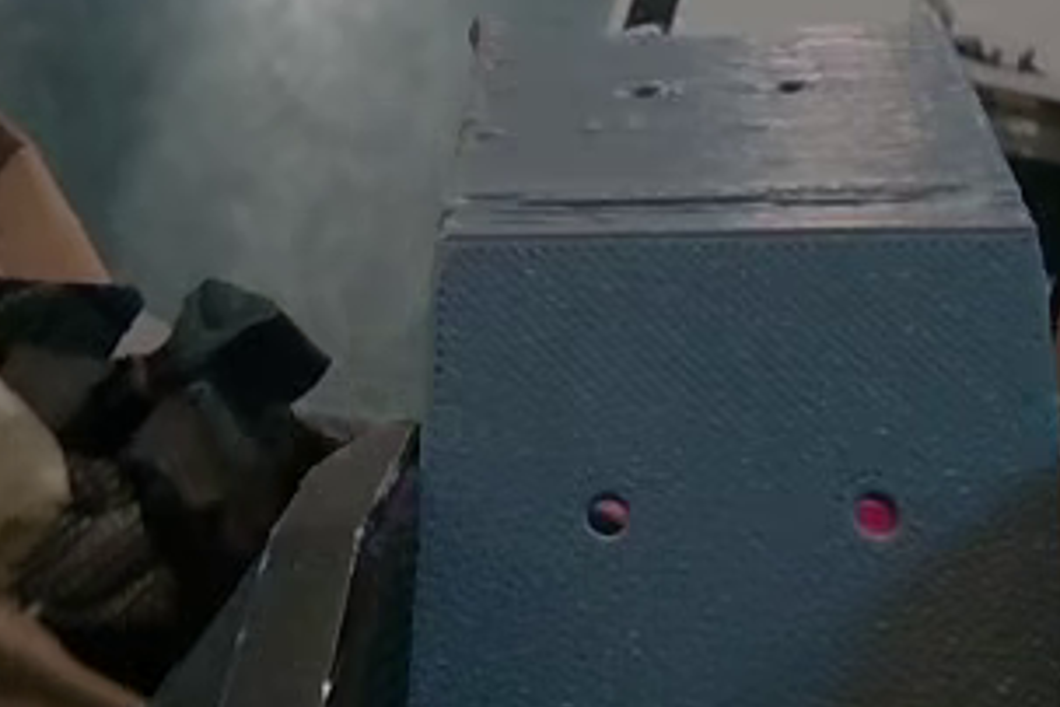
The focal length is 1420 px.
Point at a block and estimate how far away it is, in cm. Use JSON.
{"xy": [750, 558], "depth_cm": 9.5}
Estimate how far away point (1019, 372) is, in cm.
9.6
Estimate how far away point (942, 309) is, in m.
0.098
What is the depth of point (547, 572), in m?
0.096
